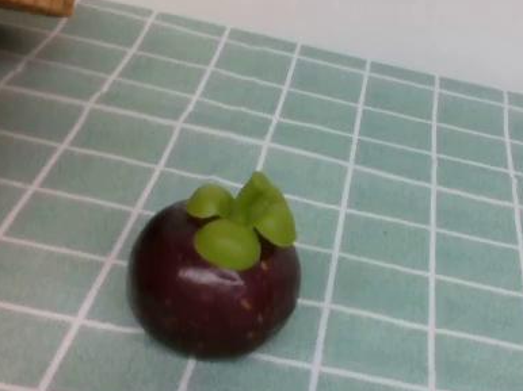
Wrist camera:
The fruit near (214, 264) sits 0.291 m from the camera.
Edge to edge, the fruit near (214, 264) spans 0.064 m.
